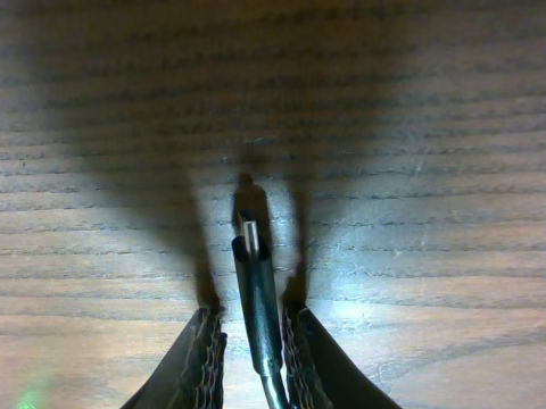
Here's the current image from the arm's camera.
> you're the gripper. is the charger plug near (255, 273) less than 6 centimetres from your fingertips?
yes
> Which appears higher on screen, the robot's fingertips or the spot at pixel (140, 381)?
the robot's fingertips
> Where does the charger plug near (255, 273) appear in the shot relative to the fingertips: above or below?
above
